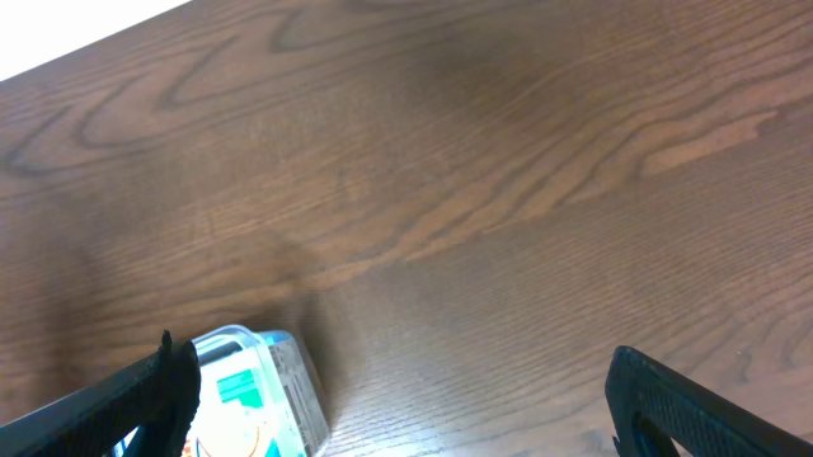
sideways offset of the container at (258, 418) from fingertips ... Left: 12 cm
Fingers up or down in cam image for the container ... Down
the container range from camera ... 33 cm
